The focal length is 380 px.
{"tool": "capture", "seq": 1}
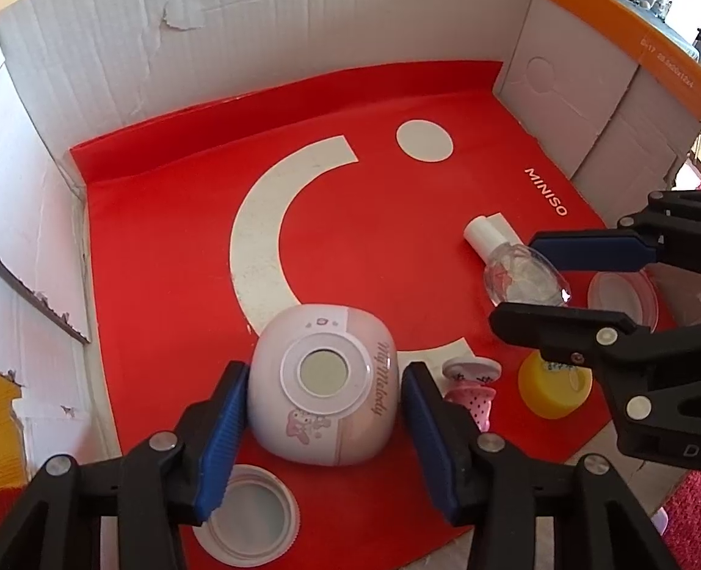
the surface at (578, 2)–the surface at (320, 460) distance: 22.6 cm
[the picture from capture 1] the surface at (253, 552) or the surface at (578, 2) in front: the surface at (253, 552)
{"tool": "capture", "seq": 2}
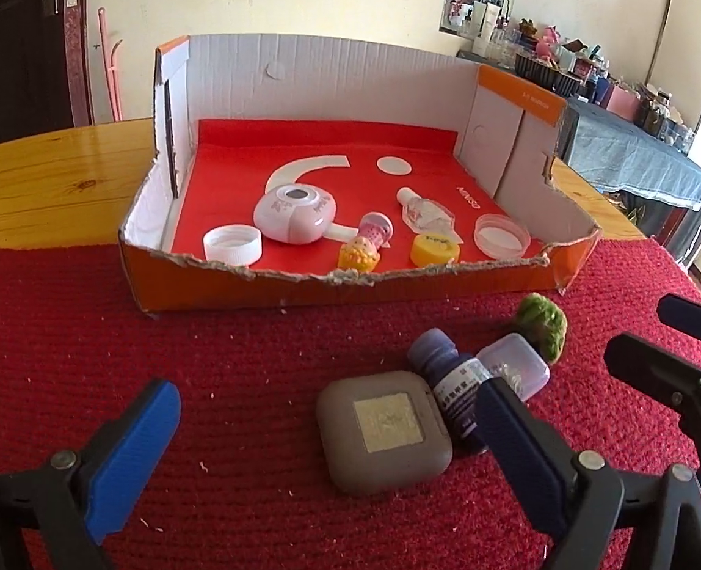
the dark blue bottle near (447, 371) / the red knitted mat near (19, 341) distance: 19.8 cm
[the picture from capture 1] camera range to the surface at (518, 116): 19.6 cm
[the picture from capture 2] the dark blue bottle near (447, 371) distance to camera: 14.0 cm
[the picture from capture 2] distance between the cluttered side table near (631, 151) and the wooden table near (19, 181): 122.7 cm
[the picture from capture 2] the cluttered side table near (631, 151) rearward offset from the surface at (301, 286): 61.4 cm
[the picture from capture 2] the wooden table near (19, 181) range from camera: 22.9 cm
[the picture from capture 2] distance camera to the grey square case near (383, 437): 11.9 cm
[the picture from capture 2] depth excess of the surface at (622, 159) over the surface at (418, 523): 65.9 cm
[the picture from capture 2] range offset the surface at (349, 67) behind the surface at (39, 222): 7.7 cm
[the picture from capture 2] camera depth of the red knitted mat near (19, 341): 12.7 cm
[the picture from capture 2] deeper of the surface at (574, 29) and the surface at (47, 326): the surface at (574, 29)
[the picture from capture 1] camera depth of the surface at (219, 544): 8.1 cm
